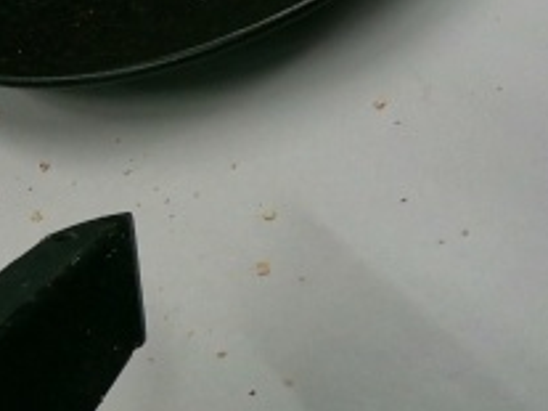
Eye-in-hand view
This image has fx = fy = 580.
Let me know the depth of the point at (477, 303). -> Roughly 4.3 in.
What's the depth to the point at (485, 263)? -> Roughly 4.4 in.
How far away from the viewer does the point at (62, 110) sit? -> Roughly 6.9 in.
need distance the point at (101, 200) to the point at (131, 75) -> Roughly 1.3 in.
